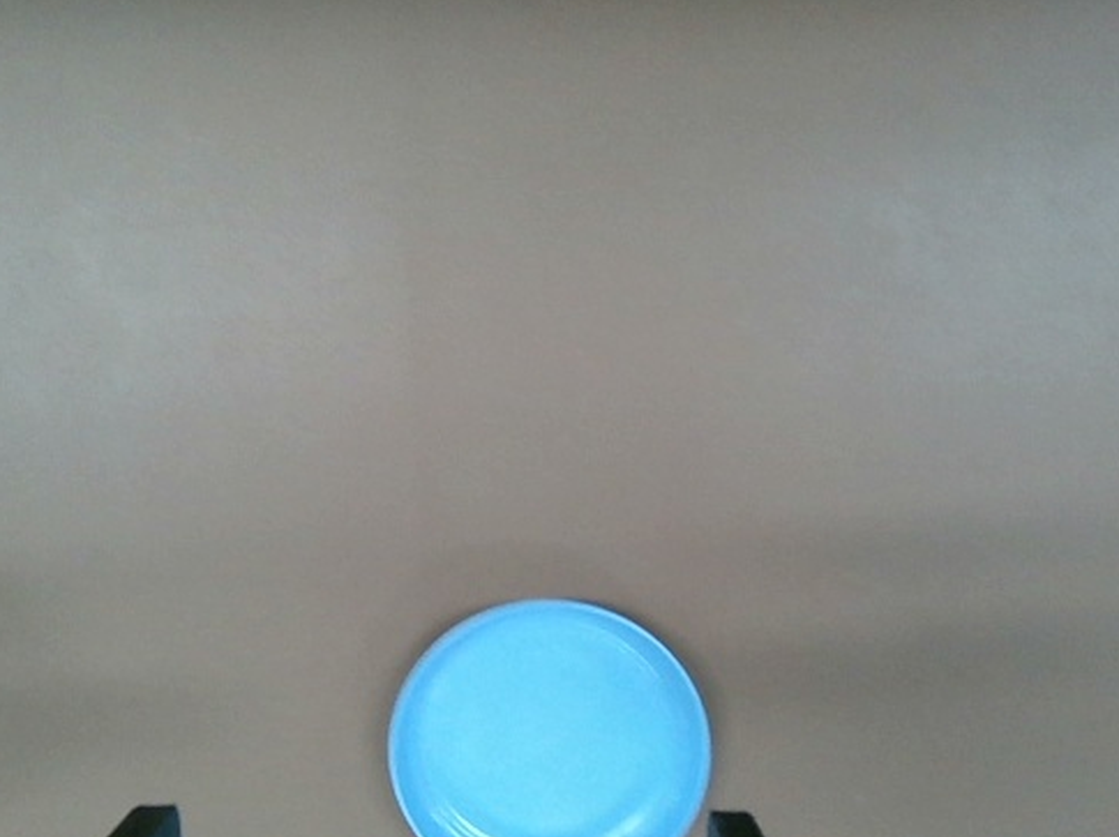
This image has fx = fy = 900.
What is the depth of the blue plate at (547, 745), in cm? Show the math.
True size ~ 19.7 cm
Edge pixels: (391, 751), (709, 751)
Apparent size = 709 - 391 = 318 px
Distance from the camera = focal length * true size / apparent size = 900 * 19.7 / 318 = 55.8 cm
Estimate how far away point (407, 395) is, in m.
0.546
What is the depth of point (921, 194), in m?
0.522
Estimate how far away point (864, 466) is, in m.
0.544
